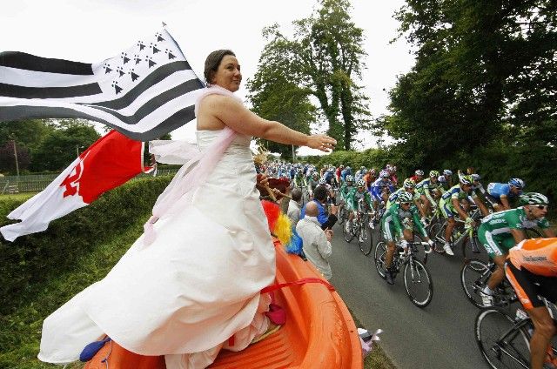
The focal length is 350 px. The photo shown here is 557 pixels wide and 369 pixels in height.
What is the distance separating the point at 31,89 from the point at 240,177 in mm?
1895

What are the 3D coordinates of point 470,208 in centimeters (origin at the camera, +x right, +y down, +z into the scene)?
(513, 64, 935)

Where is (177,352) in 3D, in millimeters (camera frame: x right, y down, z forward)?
(-463, 765, 1598)

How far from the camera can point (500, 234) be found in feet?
18.8

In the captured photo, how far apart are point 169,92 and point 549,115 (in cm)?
1490

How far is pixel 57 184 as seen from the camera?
337cm

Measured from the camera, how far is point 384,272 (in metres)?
7.90

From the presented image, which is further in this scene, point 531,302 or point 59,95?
point 531,302

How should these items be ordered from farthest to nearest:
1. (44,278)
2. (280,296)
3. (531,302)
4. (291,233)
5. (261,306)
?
1. (44,278)
2. (531,302)
3. (291,233)
4. (280,296)
5. (261,306)

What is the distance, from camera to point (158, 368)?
1.94m

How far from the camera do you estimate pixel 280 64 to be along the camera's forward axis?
136ft

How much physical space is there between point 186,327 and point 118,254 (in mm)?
8968

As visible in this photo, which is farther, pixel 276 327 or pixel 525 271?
pixel 525 271

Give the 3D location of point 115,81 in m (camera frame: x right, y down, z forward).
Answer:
(-1.54, -0.97, 3.29)

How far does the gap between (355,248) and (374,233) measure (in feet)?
4.50

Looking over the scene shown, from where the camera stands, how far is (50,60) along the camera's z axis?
2.89 meters

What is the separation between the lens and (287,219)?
3303mm

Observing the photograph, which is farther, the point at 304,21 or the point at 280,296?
the point at 304,21

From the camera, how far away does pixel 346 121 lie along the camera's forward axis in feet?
138

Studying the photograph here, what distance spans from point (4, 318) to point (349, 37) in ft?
133

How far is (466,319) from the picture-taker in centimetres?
579

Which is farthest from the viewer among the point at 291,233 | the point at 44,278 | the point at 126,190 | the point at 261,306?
the point at 126,190

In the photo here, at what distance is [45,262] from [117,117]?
17.9 feet
